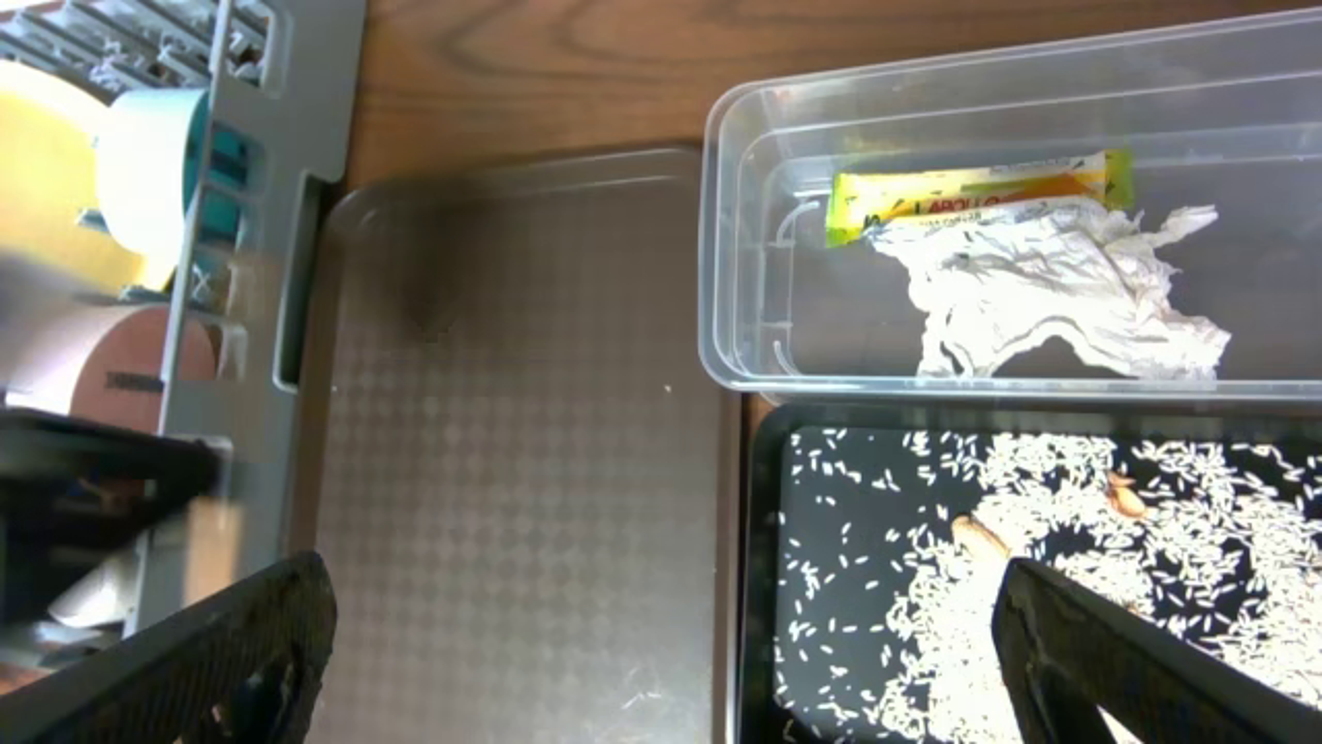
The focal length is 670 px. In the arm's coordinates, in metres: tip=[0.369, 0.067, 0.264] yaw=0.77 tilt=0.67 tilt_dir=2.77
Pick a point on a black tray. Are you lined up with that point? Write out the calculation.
Black tray: pixel (1292, 432)
Going straight down, the gripper lands at: (819, 523)
Error right in the image ≈ 0.201 m
Error up in the image ≈ 0.043 m
Image right, in the arm's axes = (cos(yaw), sin(yaw)) = (cos(0.77), sin(0.77)) = (0.718, 0.696)
Image up, in the arm's axes = (-sin(yaw), cos(yaw)) = (-0.696, 0.718)
Move = error right * image right + error up * image up = 0.201 * (0.718, 0.696) + 0.043 * (-0.696, 0.718) = (0.114, 0.171) m
Target = tip + move = (0.369, 0.067) + (0.114, 0.171) = (0.483, 0.238) m
Distance to move = sqrt(0.114^2 + 0.171^2) = 0.206 m
Lined up (within 0.02 m)? 0.206 >= 0.02, so no
